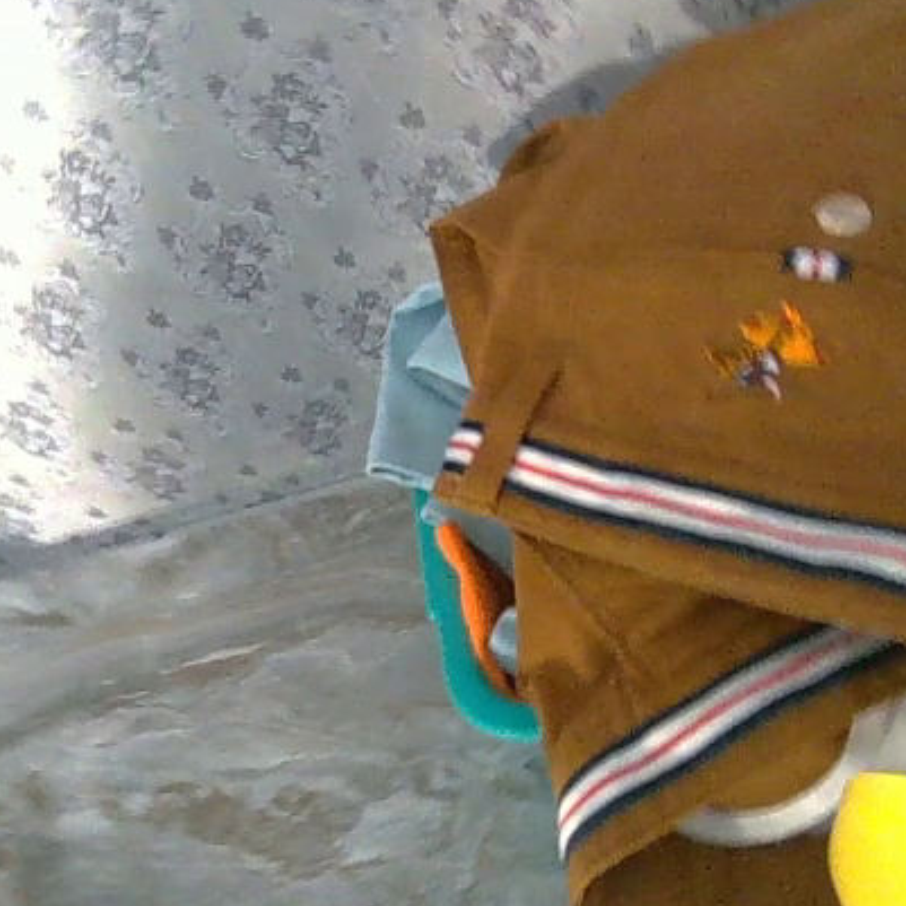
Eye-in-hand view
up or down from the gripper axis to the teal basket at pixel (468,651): down
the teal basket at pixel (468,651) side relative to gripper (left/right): right
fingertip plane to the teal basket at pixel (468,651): 219 mm
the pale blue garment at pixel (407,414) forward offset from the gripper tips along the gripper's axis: 318 mm
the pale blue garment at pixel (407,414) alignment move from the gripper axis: right: 8 mm and down: 71 mm
